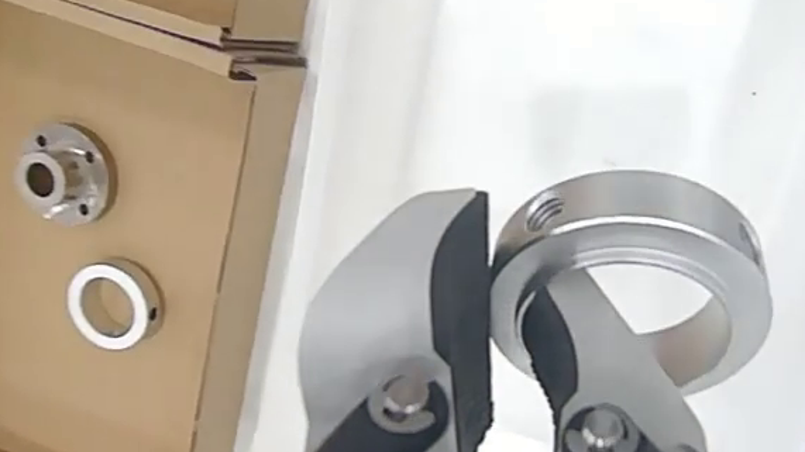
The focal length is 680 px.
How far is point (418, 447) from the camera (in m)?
0.081
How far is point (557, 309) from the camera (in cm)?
11.3
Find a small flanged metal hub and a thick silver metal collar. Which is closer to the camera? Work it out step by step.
Small flanged metal hub: at (65, 175), depth ~ 34.5 cm
Thick silver metal collar: at (652, 200), depth ~ 11.7 cm
Compare the depths: 11.7 < 34.5
Answer: thick silver metal collar
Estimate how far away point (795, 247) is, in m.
0.311
